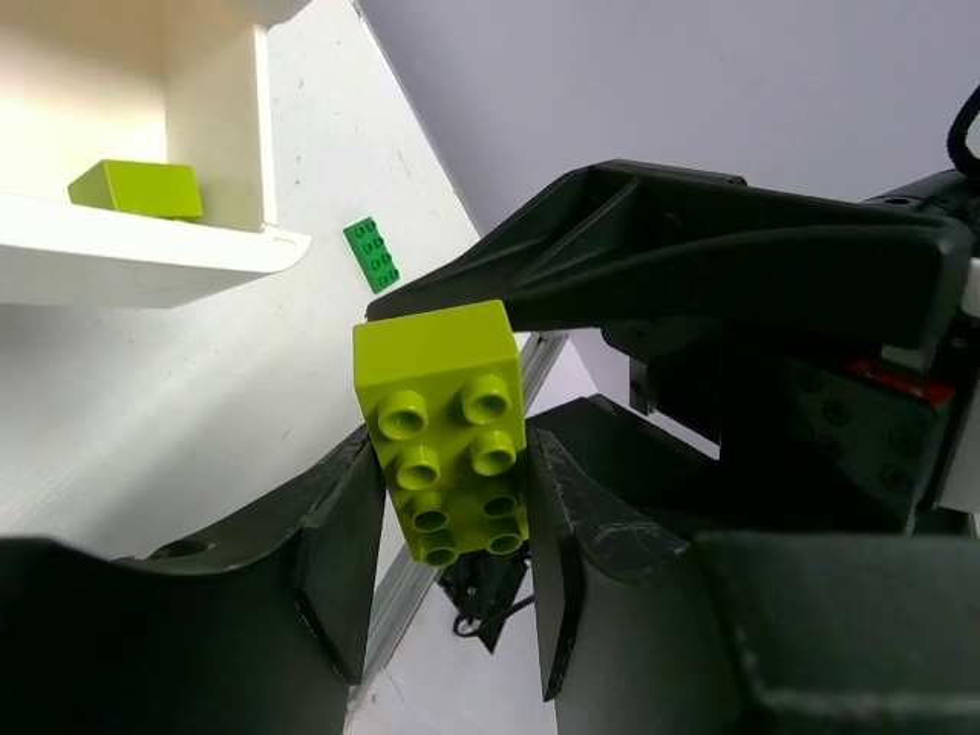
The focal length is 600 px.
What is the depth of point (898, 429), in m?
0.125
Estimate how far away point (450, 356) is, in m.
0.117
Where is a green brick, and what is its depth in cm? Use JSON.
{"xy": [150, 190], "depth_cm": 21.0}
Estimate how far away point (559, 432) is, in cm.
19.2
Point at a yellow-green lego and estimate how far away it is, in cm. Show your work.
Location: (437, 374)
Opposite edges: (376, 449), (523, 423)
Span in pixels = √((523 − 376)² + (449 − 423)²) = 149 px
Actual span ≈ 3.1 cm
Depth = focal length × actual span / span in pixels = 600 × 3.1 / 149 = 12.5 cm
